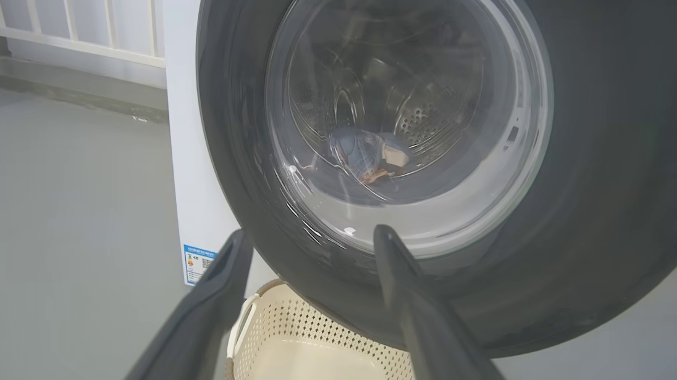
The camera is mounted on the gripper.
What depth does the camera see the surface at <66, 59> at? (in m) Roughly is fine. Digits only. 1.04
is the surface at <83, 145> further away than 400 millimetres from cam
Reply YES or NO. YES
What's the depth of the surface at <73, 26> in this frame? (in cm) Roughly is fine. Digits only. 96
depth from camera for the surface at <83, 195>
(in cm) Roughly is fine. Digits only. 71
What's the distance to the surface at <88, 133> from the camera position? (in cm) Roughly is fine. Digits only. 91
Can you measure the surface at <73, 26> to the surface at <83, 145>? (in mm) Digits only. 496
